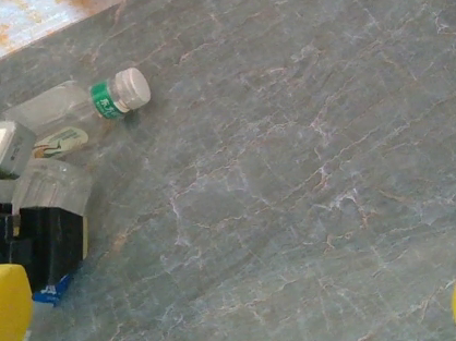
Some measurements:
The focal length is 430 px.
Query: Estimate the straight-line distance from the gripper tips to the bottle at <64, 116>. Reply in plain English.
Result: Estimated at 380mm.
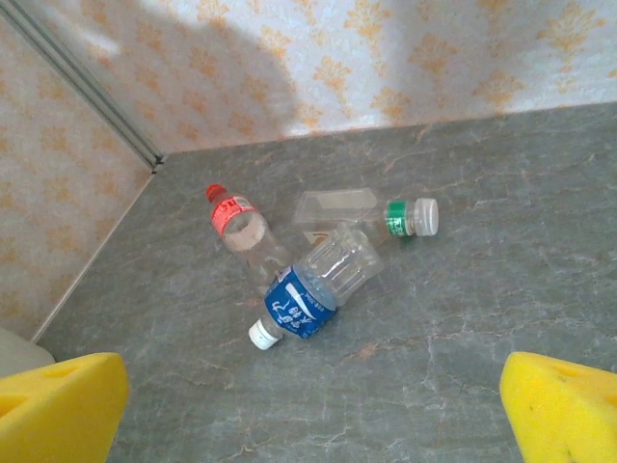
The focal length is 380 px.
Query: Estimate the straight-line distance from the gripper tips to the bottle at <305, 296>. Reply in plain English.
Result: Estimated at 281mm.
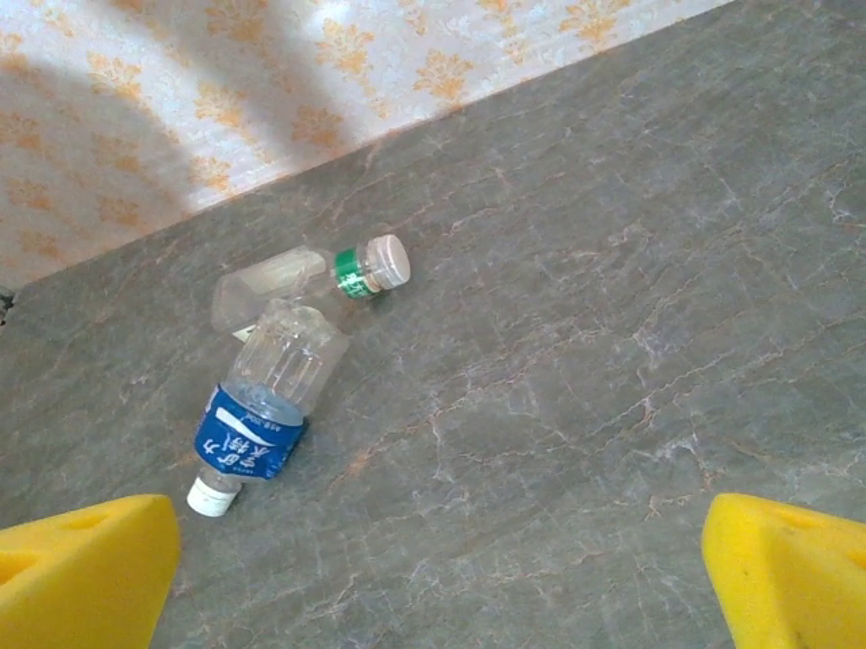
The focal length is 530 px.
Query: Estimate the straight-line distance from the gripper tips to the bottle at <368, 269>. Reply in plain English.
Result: Estimated at 321mm.
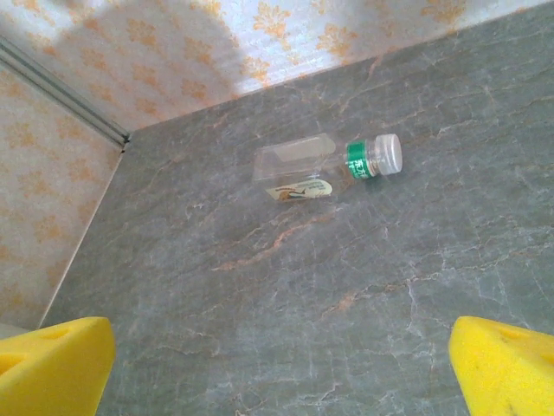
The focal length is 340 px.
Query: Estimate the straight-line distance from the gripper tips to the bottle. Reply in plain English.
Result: Estimated at 285mm.
